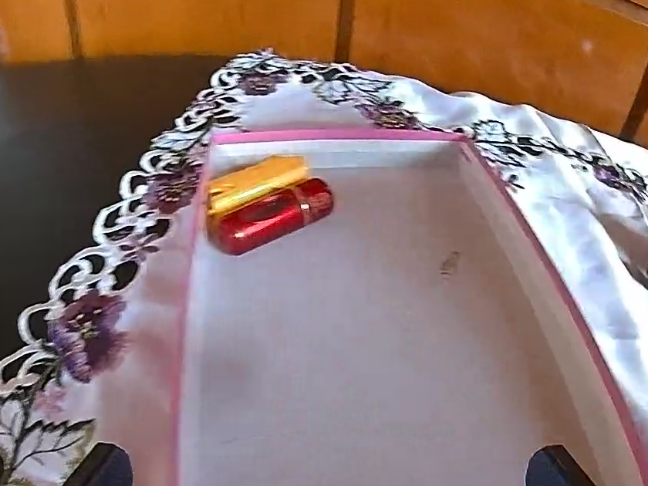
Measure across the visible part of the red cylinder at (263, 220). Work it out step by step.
Physical size ≈ 7.2 cm
Edges: (216, 242), (330, 190)
Size in the image = sqrt((330 - 216)^2 + (242 - 190)^2) = 125 px
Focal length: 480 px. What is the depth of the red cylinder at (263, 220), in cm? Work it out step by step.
Depth = focal length * physical size / size in the image = 480 * 7.2 / 125 = 27.6 cm
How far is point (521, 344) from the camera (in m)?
0.230
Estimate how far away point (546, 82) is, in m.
0.468
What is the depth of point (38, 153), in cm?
34.6
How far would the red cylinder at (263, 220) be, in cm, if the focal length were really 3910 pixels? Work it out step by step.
Depth = focal length * physical size / size in the image = 3910 * 7.2 / 125 = 225.2 cm
